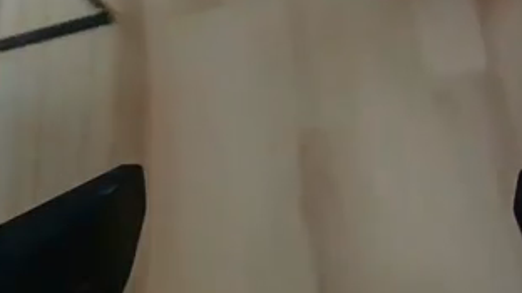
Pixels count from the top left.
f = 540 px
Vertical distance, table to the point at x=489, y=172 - 0 centimetres
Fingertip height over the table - 25 centimetres
